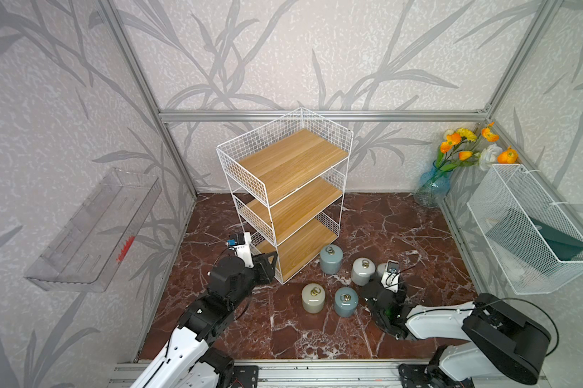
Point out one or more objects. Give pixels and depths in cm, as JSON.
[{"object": "aluminium base rail", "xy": [279, 381], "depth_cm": 76.3}, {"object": "green book in basket", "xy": [534, 235], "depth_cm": 64.0}, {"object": "orange and white flowers", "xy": [490, 154], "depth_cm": 85.8}, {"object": "blue glass vase", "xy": [433, 187], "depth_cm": 111.1}]
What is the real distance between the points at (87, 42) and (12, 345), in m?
0.721
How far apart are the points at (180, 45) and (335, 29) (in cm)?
47.0
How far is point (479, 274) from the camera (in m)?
1.019
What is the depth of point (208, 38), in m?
0.793
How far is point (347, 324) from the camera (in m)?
0.852
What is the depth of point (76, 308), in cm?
65.3
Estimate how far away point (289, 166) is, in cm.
72.5
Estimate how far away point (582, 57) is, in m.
0.655
